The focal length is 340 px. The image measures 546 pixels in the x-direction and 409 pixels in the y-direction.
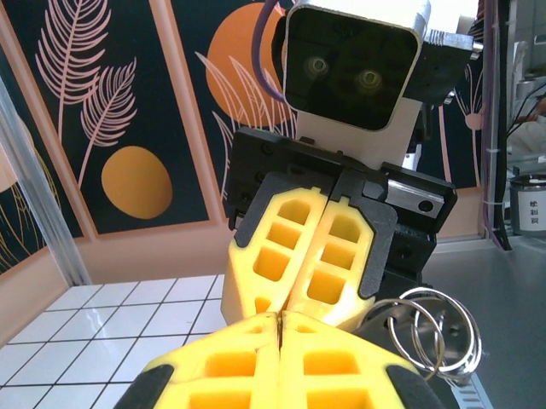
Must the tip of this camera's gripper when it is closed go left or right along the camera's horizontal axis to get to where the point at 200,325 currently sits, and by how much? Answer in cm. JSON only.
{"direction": "left", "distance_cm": 13.2}

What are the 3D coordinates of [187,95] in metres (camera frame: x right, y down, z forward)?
(-0.177, -0.234, 0.707)

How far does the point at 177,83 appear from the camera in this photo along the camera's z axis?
0.701m

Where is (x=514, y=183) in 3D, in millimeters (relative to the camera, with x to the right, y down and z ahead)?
(485, -45, 665)

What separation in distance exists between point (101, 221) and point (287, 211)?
33.25 inches

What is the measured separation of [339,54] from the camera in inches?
4.48

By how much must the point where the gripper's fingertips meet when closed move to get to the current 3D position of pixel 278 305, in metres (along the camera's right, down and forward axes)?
(0.001, -0.004, 0.008)

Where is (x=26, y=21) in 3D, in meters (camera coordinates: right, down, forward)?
(-0.512, -0.386, 0.699)

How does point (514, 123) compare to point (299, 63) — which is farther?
point (514, 123)

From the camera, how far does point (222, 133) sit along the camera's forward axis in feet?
2.391

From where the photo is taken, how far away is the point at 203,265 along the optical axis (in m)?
0.845

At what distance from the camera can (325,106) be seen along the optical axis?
0.133 metres

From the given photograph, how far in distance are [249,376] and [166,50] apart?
73.3cm

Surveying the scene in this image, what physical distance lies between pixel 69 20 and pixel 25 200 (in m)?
0.428

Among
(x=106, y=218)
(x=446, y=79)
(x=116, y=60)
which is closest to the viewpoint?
(x=446, y=79)

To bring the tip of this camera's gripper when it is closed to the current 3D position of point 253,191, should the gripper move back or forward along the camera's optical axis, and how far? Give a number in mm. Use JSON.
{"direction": "forward", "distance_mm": 69}

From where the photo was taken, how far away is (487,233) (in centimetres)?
69.3

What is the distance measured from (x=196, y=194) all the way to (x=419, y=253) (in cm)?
68.4

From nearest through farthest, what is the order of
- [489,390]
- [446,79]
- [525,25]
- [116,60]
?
1. [446,79]
2. [489,390]
3. [525,25]
4. [116,60]

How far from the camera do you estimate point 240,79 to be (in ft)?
2.239

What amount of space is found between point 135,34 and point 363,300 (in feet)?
2.463

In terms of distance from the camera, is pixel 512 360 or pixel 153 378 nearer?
pixel 153 378

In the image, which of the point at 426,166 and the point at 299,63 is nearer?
the point at 299,63

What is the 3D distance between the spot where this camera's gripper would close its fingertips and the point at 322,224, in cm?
4.3

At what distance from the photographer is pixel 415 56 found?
0.342 feet

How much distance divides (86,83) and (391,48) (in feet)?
2.591

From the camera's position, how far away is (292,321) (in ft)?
0.274
